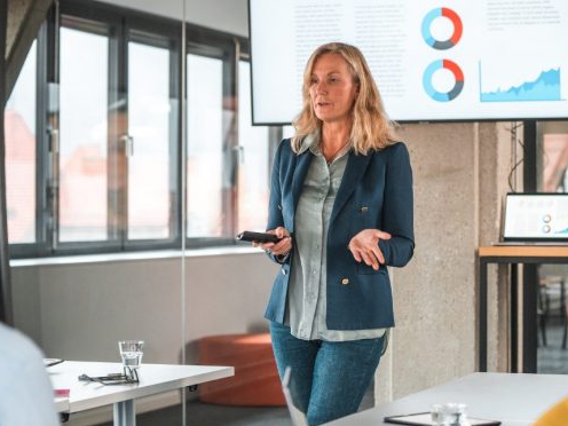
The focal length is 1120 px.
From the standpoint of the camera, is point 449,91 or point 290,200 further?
point 449,91

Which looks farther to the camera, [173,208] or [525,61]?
[173,208]

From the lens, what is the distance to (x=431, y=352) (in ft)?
16.5

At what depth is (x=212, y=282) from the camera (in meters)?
5.87

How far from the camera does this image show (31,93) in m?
6.06

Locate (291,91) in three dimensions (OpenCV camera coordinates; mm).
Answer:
(33, -534, 4914)

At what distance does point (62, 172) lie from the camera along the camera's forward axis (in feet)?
19.9

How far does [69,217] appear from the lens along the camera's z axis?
19.9ft

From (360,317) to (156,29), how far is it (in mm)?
3290

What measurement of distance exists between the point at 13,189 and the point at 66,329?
0.80 meters

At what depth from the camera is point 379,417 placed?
225 centimetres

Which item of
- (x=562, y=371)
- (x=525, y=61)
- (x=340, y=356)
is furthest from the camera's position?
(x=562, y=371)

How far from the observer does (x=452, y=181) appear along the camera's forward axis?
499 cm

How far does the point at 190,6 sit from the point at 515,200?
2.01m

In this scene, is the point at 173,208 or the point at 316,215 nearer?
the point at 316,215

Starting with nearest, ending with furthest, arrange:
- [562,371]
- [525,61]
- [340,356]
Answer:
[340,356]
[525,61]
[562,371]

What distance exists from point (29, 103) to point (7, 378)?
4.84 m

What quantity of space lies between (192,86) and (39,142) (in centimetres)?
91

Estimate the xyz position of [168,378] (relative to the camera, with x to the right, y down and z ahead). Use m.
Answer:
(-0.32, 0.47, 3.18)

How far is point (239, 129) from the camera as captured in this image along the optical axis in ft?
19.1

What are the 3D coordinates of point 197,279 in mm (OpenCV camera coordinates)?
(-451, 350, 5886)

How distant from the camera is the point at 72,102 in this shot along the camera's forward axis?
19.7 ft

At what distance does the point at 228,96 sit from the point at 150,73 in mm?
435
